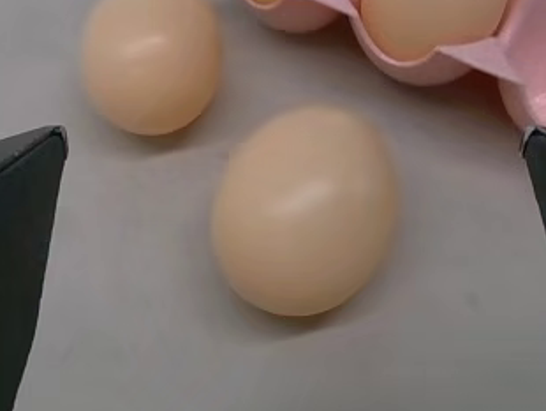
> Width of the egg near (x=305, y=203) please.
4 centimetres
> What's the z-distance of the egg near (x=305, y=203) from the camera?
14 centimetres
